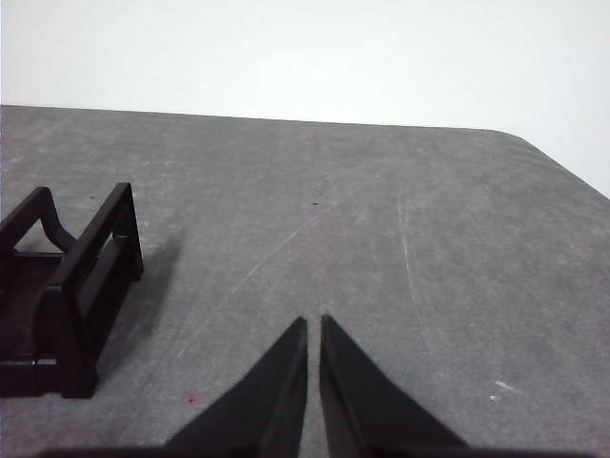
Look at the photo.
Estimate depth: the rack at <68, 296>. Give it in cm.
I'd say 21.1 centimetres.

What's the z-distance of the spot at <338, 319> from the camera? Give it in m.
It's roughly 0.311 metres from the lens.

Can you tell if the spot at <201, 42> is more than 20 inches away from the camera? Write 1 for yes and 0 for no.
1

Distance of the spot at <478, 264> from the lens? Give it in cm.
It's 38.6 centimetres away.

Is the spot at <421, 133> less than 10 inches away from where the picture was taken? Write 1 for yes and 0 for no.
0

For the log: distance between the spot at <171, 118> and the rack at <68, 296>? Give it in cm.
Estimated: 49.8 centimetres.

